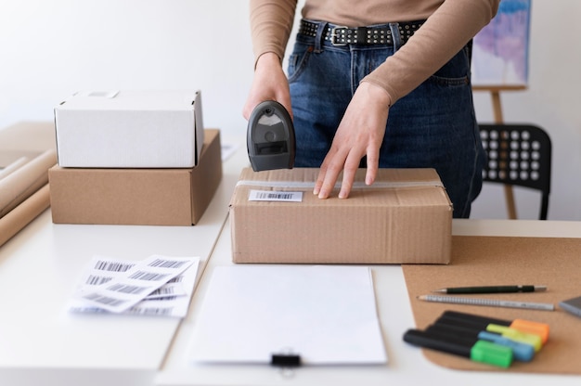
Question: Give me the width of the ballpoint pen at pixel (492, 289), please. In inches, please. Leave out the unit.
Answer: 0.3

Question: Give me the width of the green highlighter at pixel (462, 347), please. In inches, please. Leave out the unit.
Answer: 0.8

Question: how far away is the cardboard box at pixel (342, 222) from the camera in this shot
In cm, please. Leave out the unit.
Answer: 146.9

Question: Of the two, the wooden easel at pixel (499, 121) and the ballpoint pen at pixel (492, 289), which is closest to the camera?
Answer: ballpoint pen

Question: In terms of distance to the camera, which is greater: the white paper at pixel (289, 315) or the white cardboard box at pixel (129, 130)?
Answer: white cardboard box

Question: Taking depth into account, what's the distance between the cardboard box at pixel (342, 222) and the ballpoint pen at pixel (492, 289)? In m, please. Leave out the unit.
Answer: 0.217

